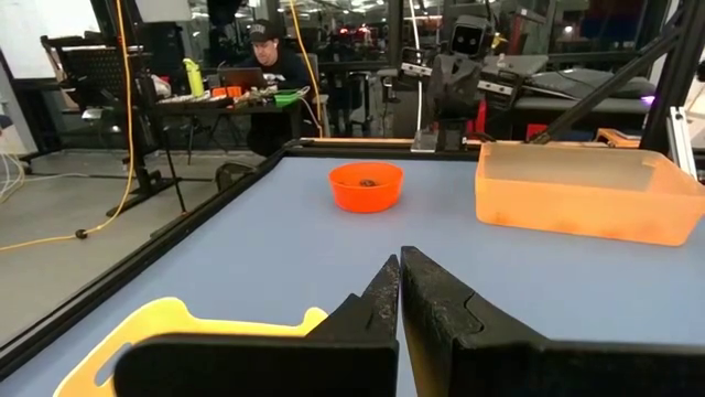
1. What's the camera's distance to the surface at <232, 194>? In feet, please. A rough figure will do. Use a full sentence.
The surface at <232, 194> is at a depth of 2 ft.
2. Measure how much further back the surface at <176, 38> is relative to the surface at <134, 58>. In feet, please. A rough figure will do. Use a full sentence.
Along the optical axis, the surface at <176, 38> is offset behind the surface at <134, 58> by 2 ft.
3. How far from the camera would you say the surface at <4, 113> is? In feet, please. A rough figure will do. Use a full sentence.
The surface at <4, 113> appears at a camera distance of 11 ft.
